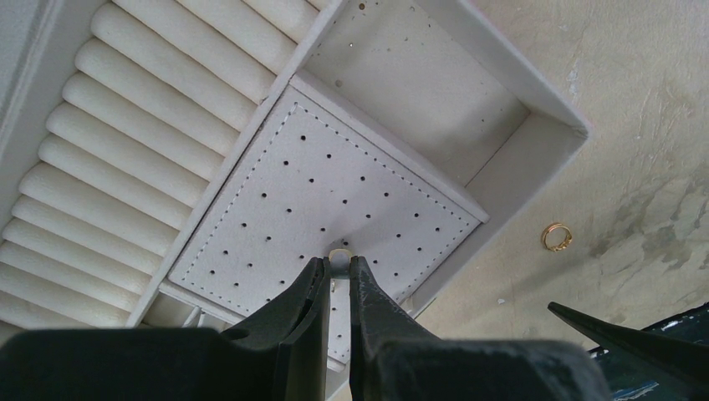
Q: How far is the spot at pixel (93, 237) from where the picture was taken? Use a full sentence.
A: The spot at pixel (93, 237) lies at roughly 152 mm from the camera.
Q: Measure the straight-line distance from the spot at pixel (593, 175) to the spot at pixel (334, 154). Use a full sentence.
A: The distance from the spot at pixel (593, 175) to the spot at pixel (334, 154) is 190 mm.
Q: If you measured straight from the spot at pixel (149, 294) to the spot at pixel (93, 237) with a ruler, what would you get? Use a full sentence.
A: The direct distance between the spot at pixel (149, 294) and the spot at pixel (93, 237) works out to 34 mm.
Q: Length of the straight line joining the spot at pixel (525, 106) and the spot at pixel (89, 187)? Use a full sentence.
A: Going straight from the spot at pixel (525, 106) to the spot at pixel (89, 187) covers 192 mm.
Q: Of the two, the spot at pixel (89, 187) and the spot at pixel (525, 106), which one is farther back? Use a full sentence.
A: Measured from the camera, the farther of the spot at pixel (89, 187) and the spot at pixel (525, 106) is the spot at pixel (525, 106).
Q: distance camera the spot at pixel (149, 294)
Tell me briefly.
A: The depth of the spot at pixel (149, 294) is 155 mm.
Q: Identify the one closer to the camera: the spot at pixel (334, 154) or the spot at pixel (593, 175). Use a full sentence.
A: In this photo, of the spot at pixel (334, 154) and the spot at pixel (593, 175), the one closer to the camera is the spot at pixel (334, 154).
